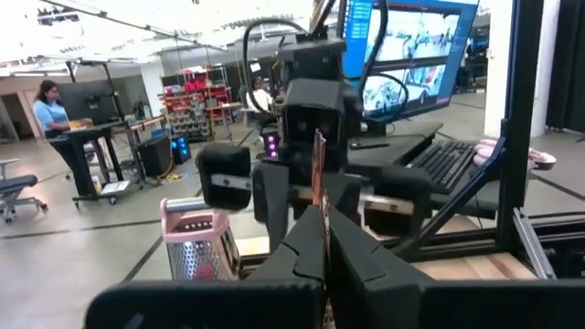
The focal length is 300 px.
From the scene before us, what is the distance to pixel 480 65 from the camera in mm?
4821

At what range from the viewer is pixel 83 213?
3438 mm

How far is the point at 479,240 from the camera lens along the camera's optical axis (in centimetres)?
67.3

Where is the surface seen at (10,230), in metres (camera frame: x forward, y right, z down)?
(3.209, -3.114, 0.695)

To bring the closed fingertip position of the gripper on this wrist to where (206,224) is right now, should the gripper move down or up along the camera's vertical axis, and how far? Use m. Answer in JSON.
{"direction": "down", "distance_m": 0.086}

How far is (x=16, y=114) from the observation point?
5.051 metres

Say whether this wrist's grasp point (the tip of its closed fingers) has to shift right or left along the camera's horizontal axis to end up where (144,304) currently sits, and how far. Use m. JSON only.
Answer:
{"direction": "left", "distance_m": 0.028}

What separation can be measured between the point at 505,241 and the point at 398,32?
0.679 m

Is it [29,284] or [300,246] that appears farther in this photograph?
[29,284]

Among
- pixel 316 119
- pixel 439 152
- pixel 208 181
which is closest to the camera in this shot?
pixel 316 119

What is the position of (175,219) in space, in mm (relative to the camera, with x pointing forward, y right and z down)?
(547, -221, 97)

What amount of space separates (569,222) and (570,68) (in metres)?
4.225

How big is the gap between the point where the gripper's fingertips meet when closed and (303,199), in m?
0.137

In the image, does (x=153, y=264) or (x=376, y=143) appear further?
(x=153, y=264)

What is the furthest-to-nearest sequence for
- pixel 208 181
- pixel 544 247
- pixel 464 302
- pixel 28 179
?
pixel 28 179 → pixel 544 247 → pixel 208 181 → pixel 464 302

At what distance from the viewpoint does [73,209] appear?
3.569m

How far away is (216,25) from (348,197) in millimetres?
5416

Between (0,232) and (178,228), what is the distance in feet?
13.278

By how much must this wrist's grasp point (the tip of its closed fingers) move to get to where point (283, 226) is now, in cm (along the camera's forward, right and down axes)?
(9.1, -1.8, 2.1)

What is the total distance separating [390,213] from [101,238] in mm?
3265

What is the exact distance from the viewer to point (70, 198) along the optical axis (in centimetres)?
397.8

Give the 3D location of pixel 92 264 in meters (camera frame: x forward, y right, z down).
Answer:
(2.388, -1.649, 0.793)

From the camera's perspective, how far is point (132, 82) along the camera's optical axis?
490.1 centimetres

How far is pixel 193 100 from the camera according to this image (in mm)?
5168

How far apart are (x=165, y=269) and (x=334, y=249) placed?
96.72 inches

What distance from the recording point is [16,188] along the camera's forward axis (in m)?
3.484
